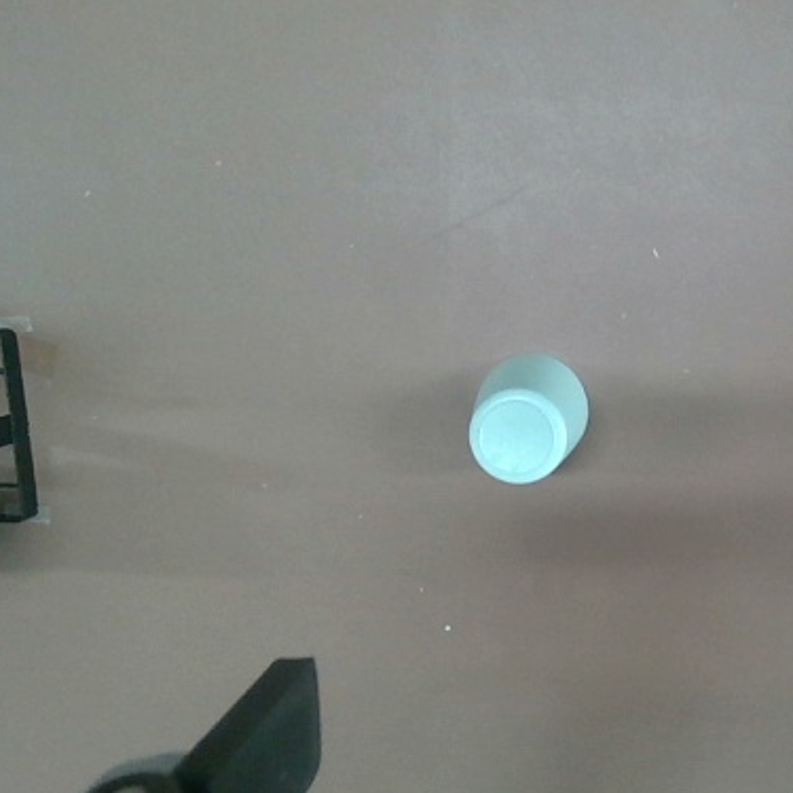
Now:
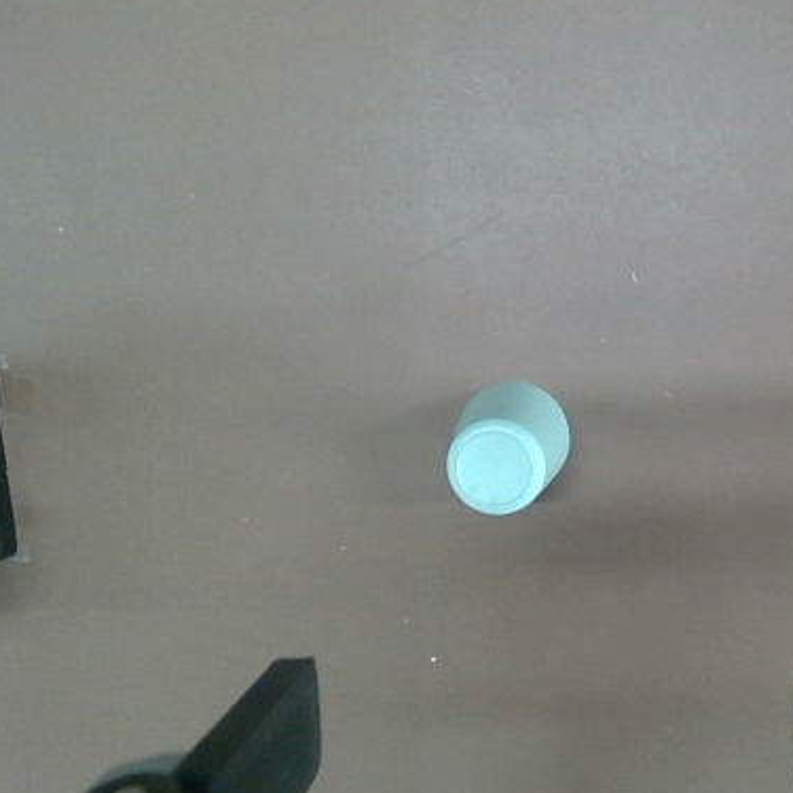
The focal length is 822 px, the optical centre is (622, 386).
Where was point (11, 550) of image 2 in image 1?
[32, 512]
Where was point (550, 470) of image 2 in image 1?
[571, 441]
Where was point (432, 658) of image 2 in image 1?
[447, 627]
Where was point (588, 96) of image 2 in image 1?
[615, 71]
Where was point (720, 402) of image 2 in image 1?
[737, 379]
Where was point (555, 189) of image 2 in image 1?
[579, 163]
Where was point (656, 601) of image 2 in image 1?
[670, 575]
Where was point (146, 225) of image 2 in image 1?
[173, 190]
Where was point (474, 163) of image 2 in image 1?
[500, 136]
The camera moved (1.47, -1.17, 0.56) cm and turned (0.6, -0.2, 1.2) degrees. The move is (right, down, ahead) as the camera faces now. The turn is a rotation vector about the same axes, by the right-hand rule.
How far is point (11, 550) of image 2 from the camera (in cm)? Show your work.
Match in image 1: (32, 512)
Lens distortion: too large to triangulate
Depth ≈ 55.1 cm
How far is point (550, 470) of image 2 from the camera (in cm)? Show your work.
Match in image 1: (571, 441)
Lens distortion: small
Corrected for the turn = (571, 441) rotated by (-0.6, 0.2, -1.2) degrees = (575, 451)
Shift in x = 575 − 550 = 25 px
Pixels from centre = 575 − 622 = -47 px
Depth = (focal length × move right − pixels from centre × move ahead) / shift = (822 × 1.47 − (-47) × 0.56) / 25 = (1208.34 − (-26.32)) / 25 = 1234.66 / 25 = 49.4 cm
